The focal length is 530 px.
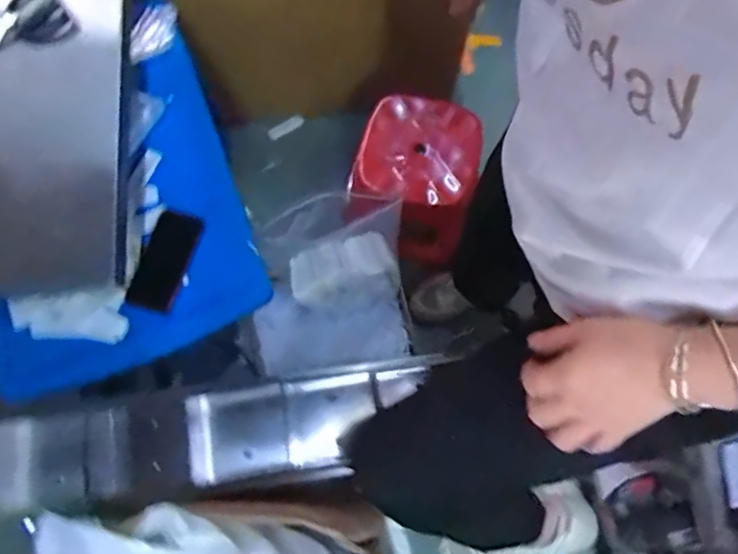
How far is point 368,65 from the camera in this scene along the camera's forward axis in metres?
1.405

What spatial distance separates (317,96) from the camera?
1.380 metres

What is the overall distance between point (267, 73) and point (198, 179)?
0.503 m

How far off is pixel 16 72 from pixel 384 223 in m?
0.675

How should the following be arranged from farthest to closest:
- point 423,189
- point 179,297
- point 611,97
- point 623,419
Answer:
point 423,189 → point 179,297 → point 623,419 → point 611,97

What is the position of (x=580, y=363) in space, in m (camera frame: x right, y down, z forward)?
(0.148, 0.061, 0.373)

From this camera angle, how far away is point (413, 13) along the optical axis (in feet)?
4.582

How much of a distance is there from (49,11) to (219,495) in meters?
0.770

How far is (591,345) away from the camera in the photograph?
0.371 metres

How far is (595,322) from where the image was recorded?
0.377 m

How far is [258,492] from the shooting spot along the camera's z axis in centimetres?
89.8

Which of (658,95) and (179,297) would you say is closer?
(658,95)

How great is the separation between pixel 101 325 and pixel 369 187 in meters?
0.523

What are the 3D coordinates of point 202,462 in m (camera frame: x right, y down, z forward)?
(-0.272, 0.303, 0.870)

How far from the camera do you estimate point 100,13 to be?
1077 millimetres

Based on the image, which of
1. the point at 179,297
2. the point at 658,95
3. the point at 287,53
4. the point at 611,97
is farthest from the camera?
the point at 287,53

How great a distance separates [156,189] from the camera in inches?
34.46

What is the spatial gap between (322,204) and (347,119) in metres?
0.522

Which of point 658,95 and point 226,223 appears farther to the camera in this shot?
point 226,223

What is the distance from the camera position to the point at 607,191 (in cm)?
27.9

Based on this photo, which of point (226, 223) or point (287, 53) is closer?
point (226, 223)

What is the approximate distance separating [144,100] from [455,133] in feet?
1.831

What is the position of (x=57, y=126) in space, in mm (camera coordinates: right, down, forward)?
(-585, -282, 998)
